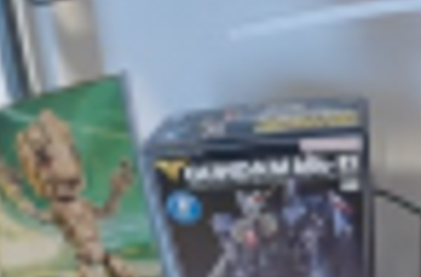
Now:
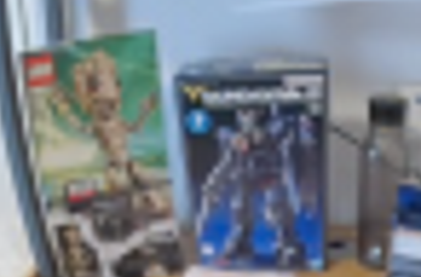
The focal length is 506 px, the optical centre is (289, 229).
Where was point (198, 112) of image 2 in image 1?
[182, 195]
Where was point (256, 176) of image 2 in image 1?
[273, 276]
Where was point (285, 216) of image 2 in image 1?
out of view
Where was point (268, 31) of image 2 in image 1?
[288, 56]
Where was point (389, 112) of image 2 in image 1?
out of view
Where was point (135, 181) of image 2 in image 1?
out of view
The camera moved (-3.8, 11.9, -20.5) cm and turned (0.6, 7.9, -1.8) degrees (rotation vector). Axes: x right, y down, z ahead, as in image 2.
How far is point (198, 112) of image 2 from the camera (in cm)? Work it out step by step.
In image 1: (182, 195)
Lens distortion: small
With the camera's turn undone = (182, 195) rotated by (-0.6, -7.9, 1.8) degrees = (108, 194)
Parallax in x = 108 - 198 = -90 px
Pixels from centre = 108 - 289 = -181 px
Depth = (focal length * move right - pixels from centre * move ahead) / parallax = (506 * (-3.8) - (-181) * (-20.5)) / (-90) = (-1922.8 - 3710.5) / (-90) = -5633.3 / (-90) = 62.6 cm
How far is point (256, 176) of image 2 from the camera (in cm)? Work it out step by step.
In image 1: (273, 276)
Lens distortion: small
With the camera's turn undone = (273, 276) rotated by (-0.6, -7.9, 1.8) degrees = (201, 280)
Parallax in y = 280 - 176 = 104 px
Pixels from centre = 280 - 229 = 51 px
Depth = (focal length * move down - pixels from centre * move ahead) / parallax = (506 * 11.9 - 51 * (-20.5)) / 104 = (6021.4 - (-1045.5)) / 104 = 7066.9 / 104 = 68.0 cm
